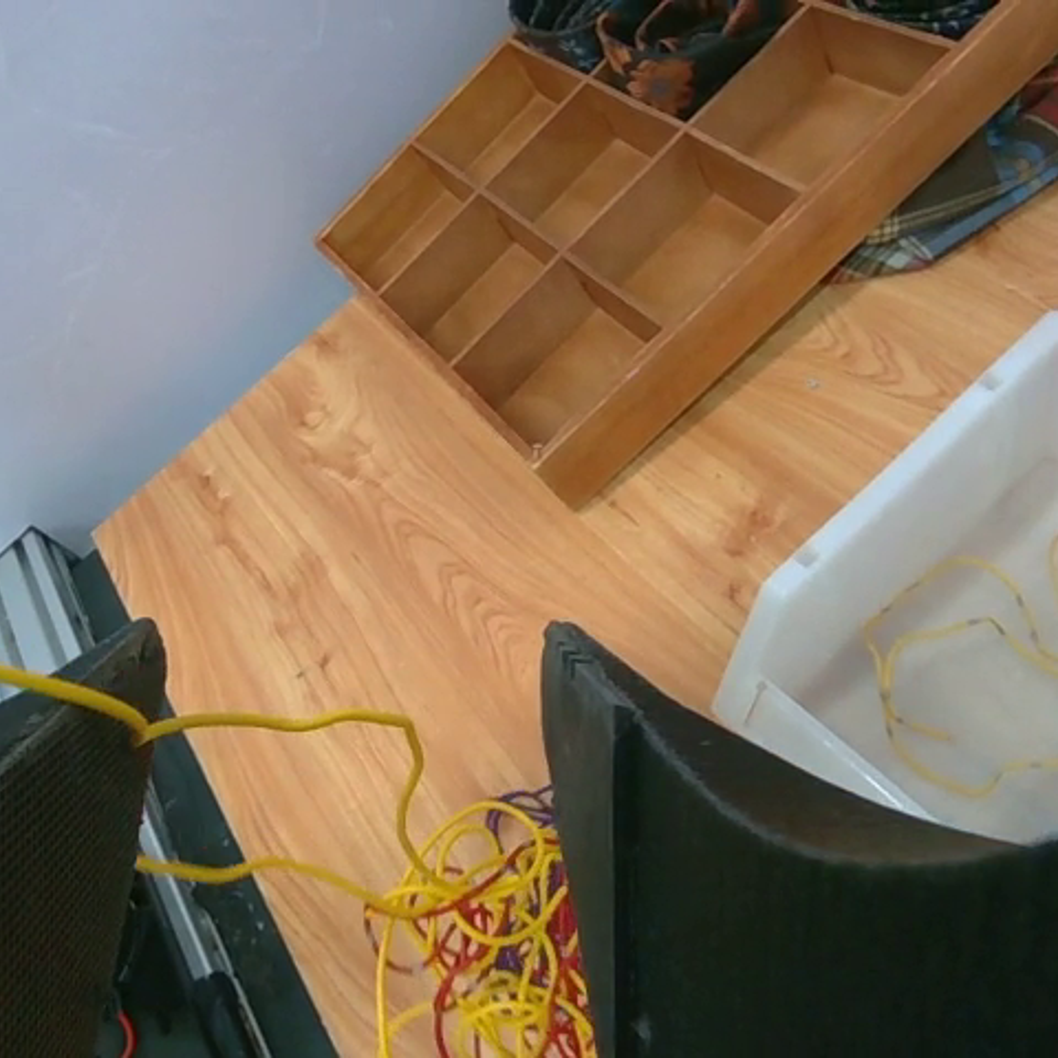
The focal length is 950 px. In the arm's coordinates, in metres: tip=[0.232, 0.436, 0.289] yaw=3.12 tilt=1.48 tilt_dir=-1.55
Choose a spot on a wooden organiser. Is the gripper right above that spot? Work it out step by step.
Wooden organiser: at (657, 221)
Spot straight below the gripper: (703, 954)
Offset right in the image: about 0.050 m (as if seen from straight overhead; perspective puts the point's pixel left of the landing spot)
Offset up in the image: about 0.345 m
Image right, in the arm's axes = (cos(yaw), sin(yaw)) = (cos(3.12), sin(3.12)) = (-1.000, 0.022)
Image up, in the arm's axes = (-sin(yaw), cos(yaw)) = (-0.022, -1.000)
Move = offset right * image right + offset up * image up = 0.050 * (-1.000, 0.022) + 0.345 * (-0.022, -1.000) = (-0.058, -0.344) m
Goal = tip + move = (0.232, 0.436) + (-0.058, -0.344) = (0.174, 0.092) m
Length of the move = sqrt((-0.058)^2 + (-0.344)^2) = 0.349 m
Lined up (within 0.02 m)? 0.349 >= 0.02, so no
